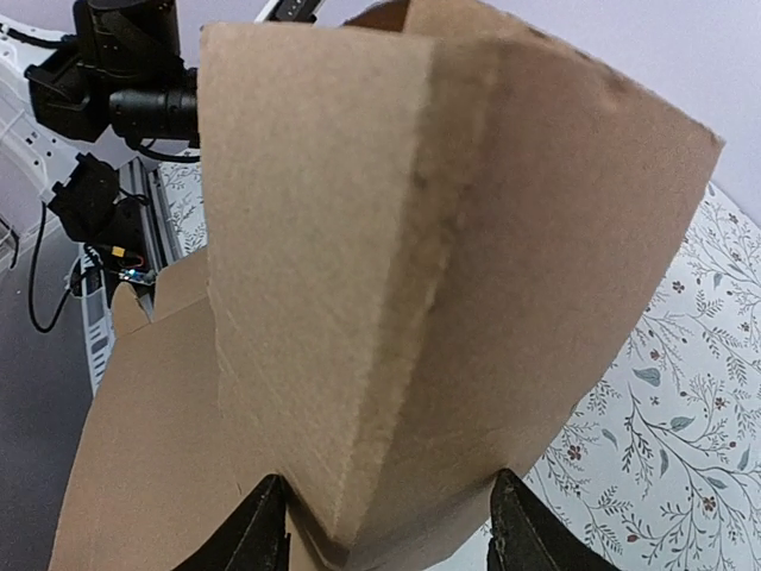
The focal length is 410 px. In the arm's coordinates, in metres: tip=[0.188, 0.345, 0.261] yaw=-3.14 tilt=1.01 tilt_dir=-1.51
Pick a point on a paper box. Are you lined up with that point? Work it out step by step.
Paper box: pixel (376, 189)
Going straight down, the gripper lands at: (386, 492)
Gap right in the image ~ 0.007 m (measured parallel to the ground, though from here the point appears left of the landing spot)
Gap up in the image ~ 0.024 m
Image right, in the arm's axes = (cos(yaw), sin(yaw)) = (cos(-3.14), sin(-3.14)) = (-1.000, -0.002)
Image up, in the arm's axes = (-sin(yaw), cos(yaw)) = (0.002, -1.000)
Move = gap right * image right + gap up * image up = 0.007 * (-1.000, -0.002) + 0.024 * (0.002, -1.000) = (-0.007, -0.024) m
Target = tip + move = (0.188, 0.345) + (-0.007, -0.024) = (0.181, 0.321) m
Distance to move = sqrt((-0.007)**2 + (-0.024)**2) = 0.025 m
Lined up (within 0.02 m)? 0.025 >= 0.02, so no
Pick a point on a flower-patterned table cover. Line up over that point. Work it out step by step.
Flower-patterned table cover: pixel (651, 470)
Going straight down, the gripper lands at: (386, 492)
Gap right in the image ~ 0.223 m
Gap up in the image ~ 0.003 m
Image right, in the arm's axes = (cos(yaw), sin(yaw)) = (cos(-3.14), sin(-3.14)) = (-1.000, -0.002)
Image up, in the arm's axes = (-sin(yaw), cos(yaw)) = (0.002, -1.000)
Move = gap right * image right + gap up * image up = 0.223 * (-1.000, -0.002) + 0.003 * (0.002, -1.000) = (-0.223, -0.003) m
Target = tip + move = (0.188, 0.345) + (-0.223, -0.003) = (-0.035, 0.342) m
Distance to move = sqrt((-0.223)**2 + (-0.003)**2) = 0.223 m
Lined up before the move (within 0.02 m)? 0.223 >= 0.02, so no
